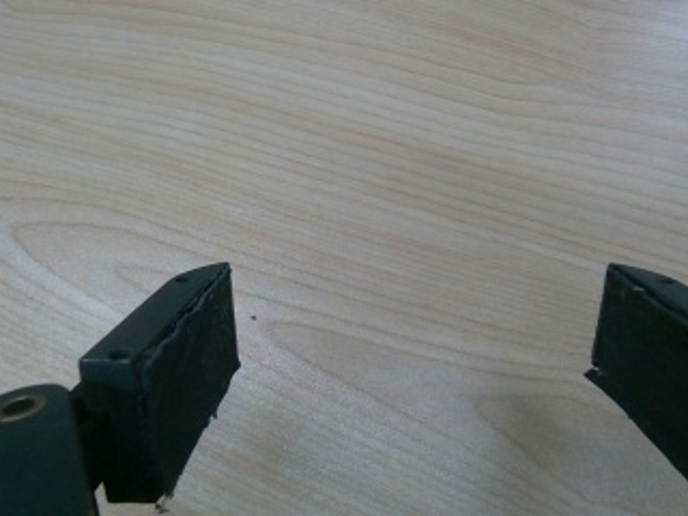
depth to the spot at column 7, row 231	15.1 cm
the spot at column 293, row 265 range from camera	14.0 cm
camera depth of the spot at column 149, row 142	16.8 cm
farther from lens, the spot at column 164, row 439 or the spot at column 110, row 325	The spot at column 110, row 325
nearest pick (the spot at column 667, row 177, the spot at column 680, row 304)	The spot at column 680, row 304
